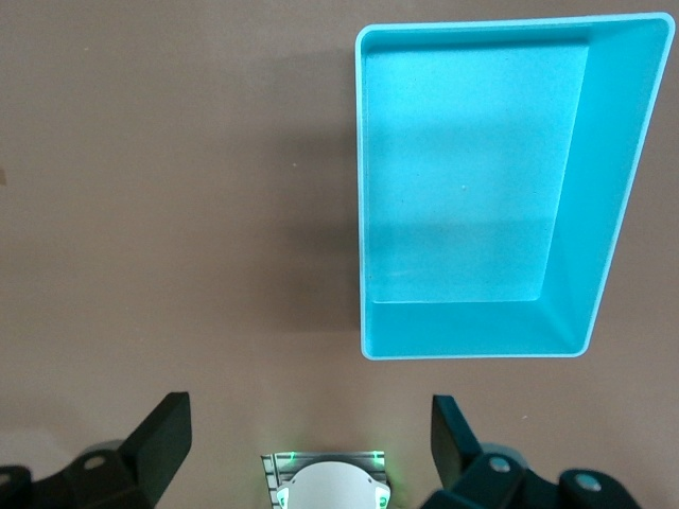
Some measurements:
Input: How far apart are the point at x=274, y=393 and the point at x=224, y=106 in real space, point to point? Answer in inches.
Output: 15.6 inches
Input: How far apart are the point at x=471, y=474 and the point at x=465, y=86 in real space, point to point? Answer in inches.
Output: 15.8 inches
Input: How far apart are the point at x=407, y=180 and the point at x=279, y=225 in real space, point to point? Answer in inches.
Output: 6.2 inches
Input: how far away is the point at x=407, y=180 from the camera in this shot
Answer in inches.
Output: 18.1 inches
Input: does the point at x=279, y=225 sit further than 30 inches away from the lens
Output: no
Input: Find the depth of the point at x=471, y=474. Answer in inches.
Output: 4.0 inches
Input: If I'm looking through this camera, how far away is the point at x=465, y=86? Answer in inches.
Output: 16.4 inches
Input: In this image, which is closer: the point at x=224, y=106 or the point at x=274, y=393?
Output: the point at x=224, y=106
